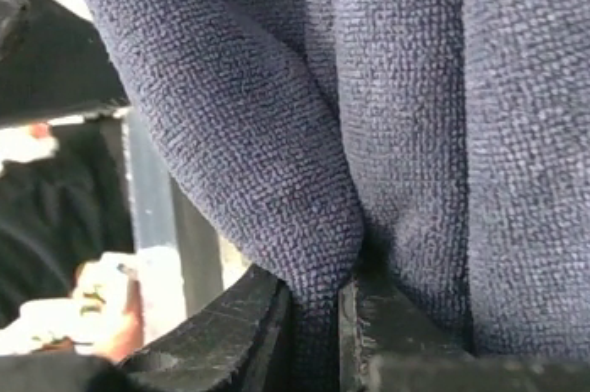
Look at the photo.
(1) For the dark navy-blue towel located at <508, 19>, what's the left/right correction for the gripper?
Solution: right by 27 mm
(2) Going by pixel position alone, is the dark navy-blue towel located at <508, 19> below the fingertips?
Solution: no
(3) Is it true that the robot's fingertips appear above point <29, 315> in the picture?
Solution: yes
